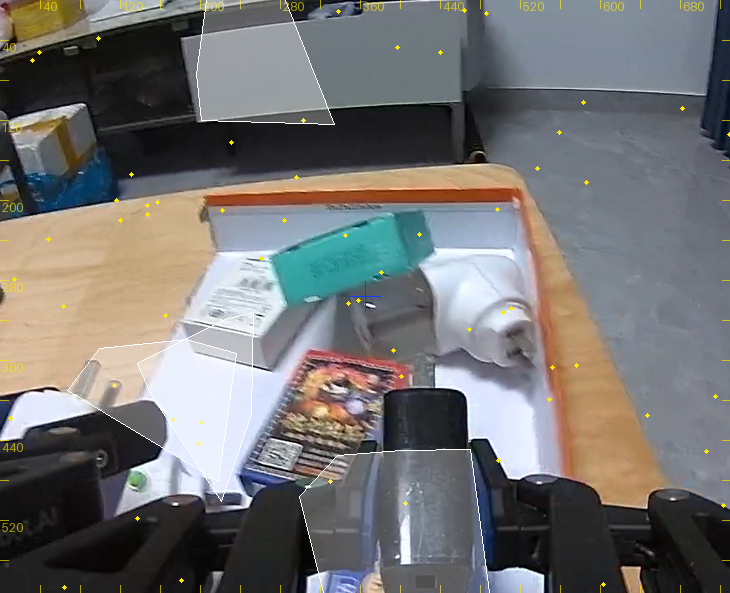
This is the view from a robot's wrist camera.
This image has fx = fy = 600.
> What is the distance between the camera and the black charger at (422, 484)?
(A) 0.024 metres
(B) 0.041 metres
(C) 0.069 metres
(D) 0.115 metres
D
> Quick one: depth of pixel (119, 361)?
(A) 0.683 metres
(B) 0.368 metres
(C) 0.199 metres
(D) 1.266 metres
B
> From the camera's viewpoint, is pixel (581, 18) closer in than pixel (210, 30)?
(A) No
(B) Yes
A
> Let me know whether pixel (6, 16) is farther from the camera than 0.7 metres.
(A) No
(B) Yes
B
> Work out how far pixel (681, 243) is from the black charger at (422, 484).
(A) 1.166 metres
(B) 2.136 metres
A
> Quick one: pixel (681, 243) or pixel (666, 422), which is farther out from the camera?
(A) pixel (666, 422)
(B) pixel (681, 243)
B
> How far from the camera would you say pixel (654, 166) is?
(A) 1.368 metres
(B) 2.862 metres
A
